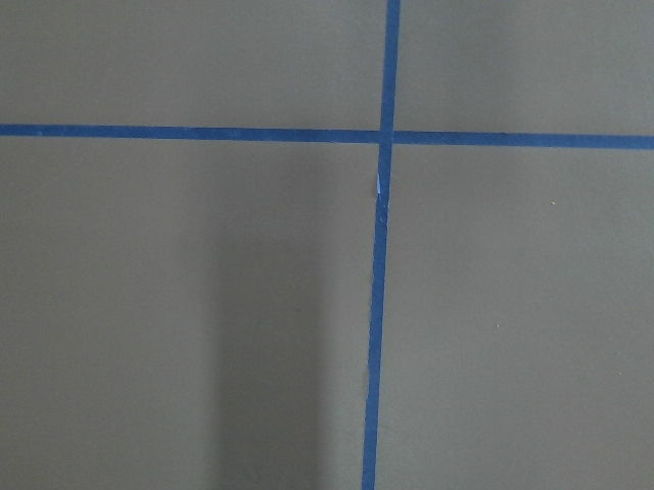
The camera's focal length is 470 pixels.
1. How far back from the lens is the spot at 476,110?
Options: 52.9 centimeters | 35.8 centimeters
35.8 centimeters
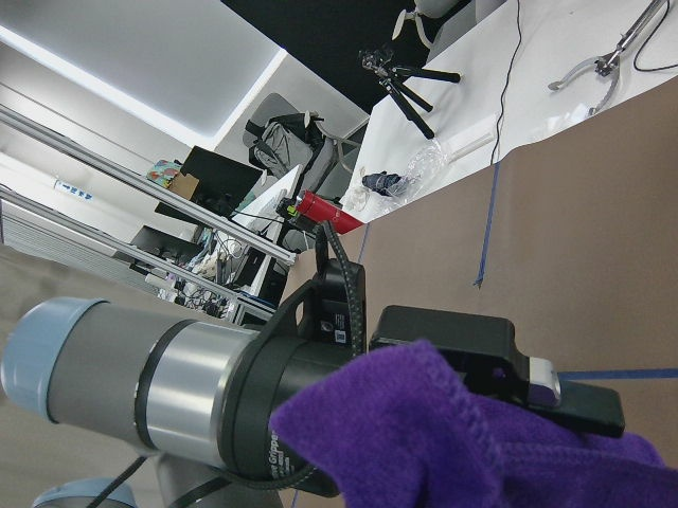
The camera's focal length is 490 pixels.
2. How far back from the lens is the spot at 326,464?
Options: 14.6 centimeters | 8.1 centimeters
14.6 centimeters
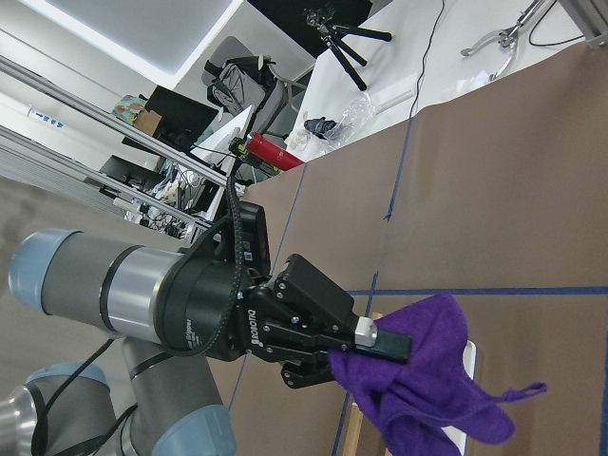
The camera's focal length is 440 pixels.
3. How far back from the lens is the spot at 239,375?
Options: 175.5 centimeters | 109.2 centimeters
109.2 centimeters
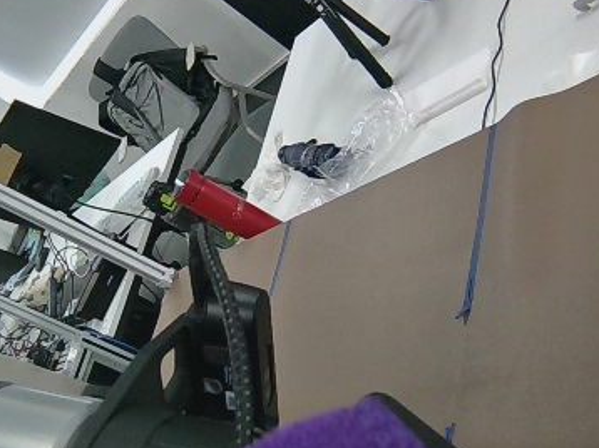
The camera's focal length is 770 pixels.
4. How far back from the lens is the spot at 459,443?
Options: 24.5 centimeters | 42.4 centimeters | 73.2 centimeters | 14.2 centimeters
73.2 centimeters
